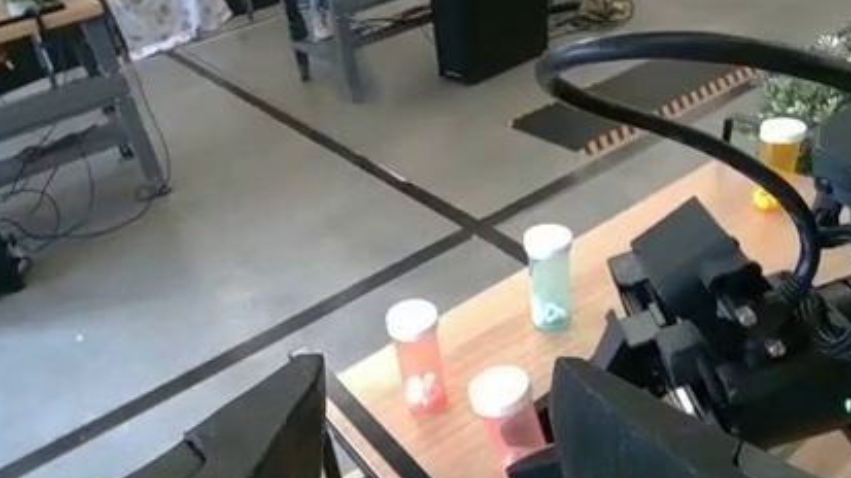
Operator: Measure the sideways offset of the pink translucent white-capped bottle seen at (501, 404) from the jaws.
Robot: right by 3.7 cm
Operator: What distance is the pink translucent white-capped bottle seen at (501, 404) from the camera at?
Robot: about 28.5 cm
